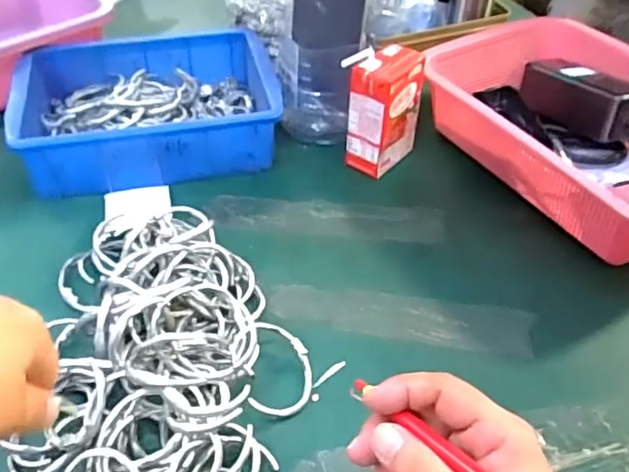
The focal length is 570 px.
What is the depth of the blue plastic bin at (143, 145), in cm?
58.7
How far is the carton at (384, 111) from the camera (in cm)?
55.1
